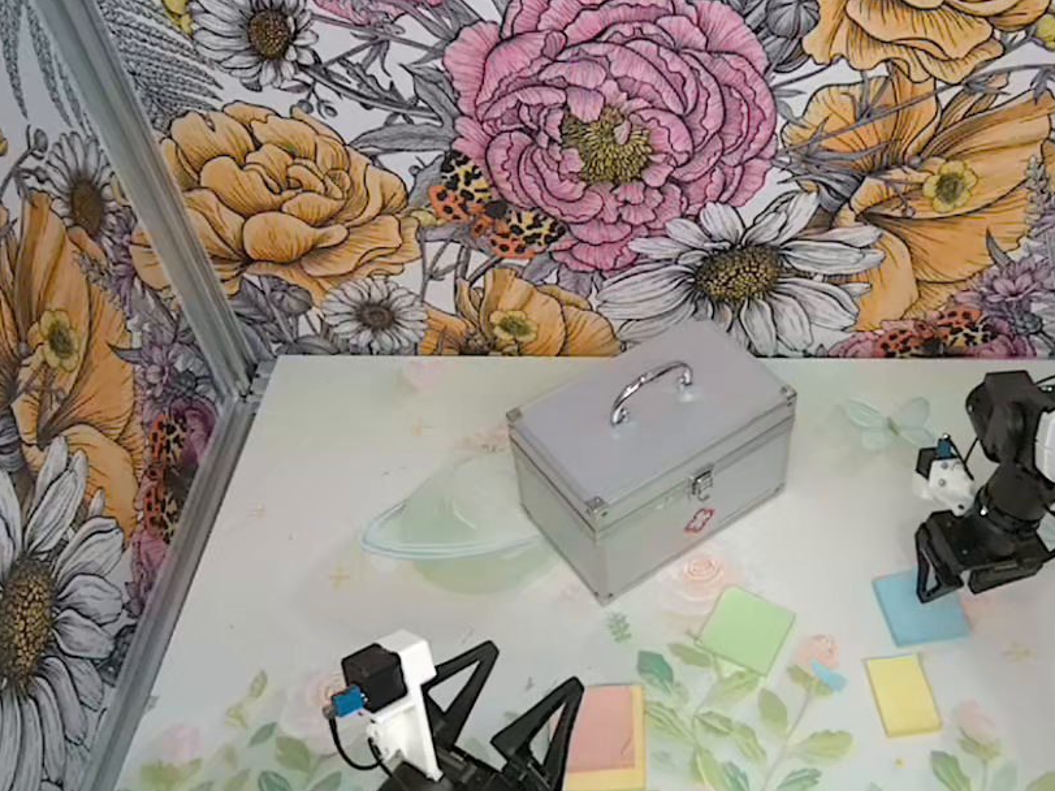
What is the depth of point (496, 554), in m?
1.072
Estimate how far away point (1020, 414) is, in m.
0.792
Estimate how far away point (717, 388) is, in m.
1.003
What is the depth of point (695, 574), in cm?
104.9
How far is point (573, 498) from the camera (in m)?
0.926
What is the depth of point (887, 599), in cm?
102.0
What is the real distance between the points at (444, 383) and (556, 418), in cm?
32.1
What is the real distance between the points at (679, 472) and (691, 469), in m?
0.021
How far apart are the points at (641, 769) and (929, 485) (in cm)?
38.7
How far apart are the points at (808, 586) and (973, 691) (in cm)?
19.6
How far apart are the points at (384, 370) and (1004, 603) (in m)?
0.791
